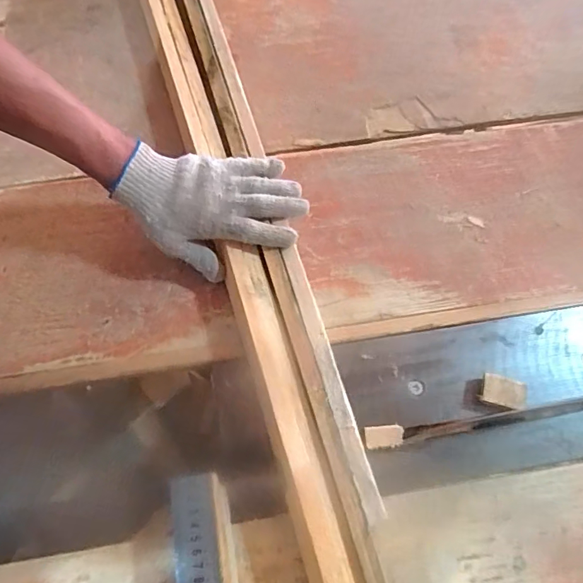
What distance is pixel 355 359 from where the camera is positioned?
18.97 inches

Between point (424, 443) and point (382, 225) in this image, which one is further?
point (382, 225)

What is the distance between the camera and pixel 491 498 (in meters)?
0.435

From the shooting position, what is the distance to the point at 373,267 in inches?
20.61

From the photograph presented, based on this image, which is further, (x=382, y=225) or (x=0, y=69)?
(x=382, y=225)

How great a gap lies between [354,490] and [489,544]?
0.141m

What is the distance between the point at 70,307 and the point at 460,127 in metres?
0.534

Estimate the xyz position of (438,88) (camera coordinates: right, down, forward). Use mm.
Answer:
(203, -280, 630)

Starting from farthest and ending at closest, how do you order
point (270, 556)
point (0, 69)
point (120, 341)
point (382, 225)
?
point (382, 225) → point (120, 341) → point (270, 556) → point (0, 69)

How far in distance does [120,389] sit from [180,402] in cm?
16.6

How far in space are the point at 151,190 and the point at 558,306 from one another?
454mm

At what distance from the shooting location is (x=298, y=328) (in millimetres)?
449

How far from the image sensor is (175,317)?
0.497 m

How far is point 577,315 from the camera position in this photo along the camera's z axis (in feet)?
1.647

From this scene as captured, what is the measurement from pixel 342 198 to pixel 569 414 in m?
0.339

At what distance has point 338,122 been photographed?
23.85 inches

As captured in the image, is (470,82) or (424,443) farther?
(470,82)

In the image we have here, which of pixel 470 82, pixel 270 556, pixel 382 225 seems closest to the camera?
pixel 270 556

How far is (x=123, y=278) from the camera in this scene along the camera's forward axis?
0.514 m

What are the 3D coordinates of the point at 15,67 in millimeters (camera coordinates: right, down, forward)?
(-225, -183, 372)

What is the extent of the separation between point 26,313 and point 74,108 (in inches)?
8.79

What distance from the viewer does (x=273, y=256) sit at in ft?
1.595

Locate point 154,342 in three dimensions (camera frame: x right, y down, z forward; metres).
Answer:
(-0.144, 0.053, 0.482)
